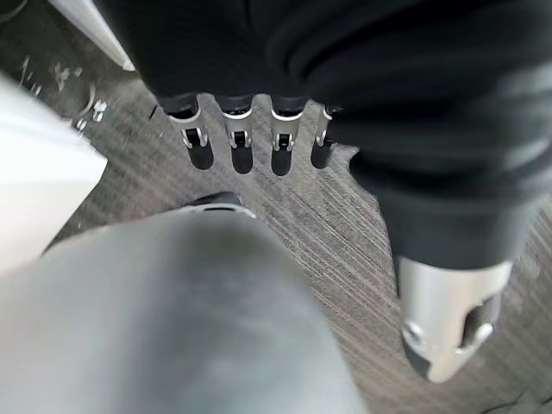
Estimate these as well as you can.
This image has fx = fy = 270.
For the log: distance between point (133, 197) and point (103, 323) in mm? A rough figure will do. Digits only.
466
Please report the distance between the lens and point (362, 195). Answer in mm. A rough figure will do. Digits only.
644
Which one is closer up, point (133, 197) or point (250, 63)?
point (250, 63)
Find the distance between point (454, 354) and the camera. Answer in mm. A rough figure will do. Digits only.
93
